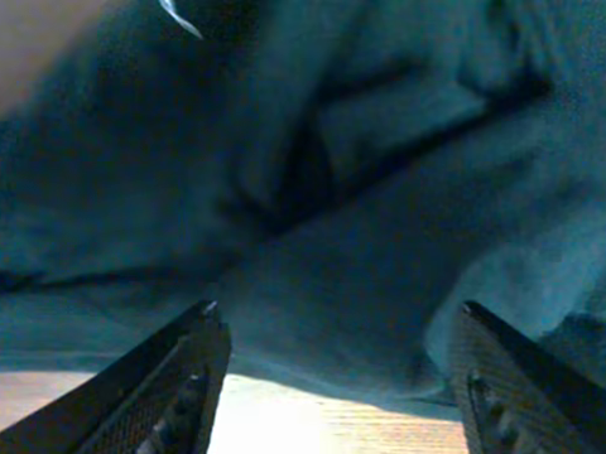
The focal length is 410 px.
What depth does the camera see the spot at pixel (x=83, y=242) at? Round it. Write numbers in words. Twenty-two centimetres.
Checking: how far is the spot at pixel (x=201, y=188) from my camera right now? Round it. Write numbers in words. Eighteen centimetres.
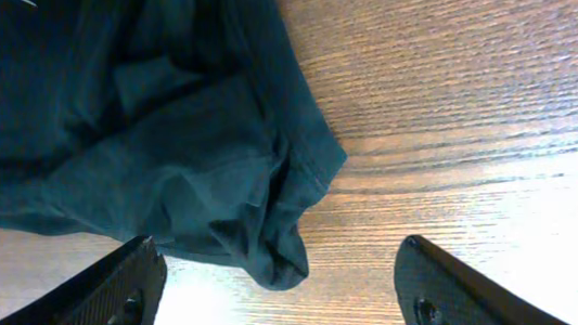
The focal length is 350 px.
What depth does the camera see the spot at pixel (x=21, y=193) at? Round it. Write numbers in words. Twenty-four centimetres.
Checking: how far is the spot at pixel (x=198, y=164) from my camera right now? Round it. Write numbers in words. Eighteen centimetres.
